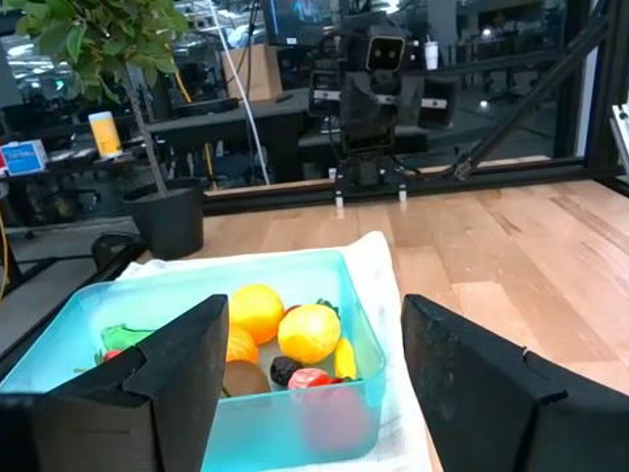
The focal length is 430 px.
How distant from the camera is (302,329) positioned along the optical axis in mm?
328

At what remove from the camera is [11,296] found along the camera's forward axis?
244.3 cm

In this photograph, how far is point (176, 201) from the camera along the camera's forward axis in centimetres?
57.9

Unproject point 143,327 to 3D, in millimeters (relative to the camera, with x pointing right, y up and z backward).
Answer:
(-170, -90, -405)

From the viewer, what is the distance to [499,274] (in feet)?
1.54

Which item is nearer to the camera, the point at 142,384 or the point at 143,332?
the point at 142,384

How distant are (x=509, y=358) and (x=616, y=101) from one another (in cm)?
75.2

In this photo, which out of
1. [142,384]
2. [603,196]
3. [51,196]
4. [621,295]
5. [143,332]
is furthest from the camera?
[51,196]

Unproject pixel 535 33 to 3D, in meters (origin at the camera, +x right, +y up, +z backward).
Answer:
(1.532, 1.414, -3.092)

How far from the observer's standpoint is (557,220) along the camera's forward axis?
0.58 m

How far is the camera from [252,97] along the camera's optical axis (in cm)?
125.7

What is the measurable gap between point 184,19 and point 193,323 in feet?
1.85

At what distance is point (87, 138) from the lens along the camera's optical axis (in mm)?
2397

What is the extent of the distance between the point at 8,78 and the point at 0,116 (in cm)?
33.7

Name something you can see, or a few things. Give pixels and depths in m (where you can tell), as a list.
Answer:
- red berry (309, 380)
- lemon (307, 332): 0.327 m
- tupperware (160, 323)

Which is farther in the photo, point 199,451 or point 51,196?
point 51,196

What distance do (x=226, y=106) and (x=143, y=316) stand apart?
2.744 feet

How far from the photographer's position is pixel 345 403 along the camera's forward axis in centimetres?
24.7
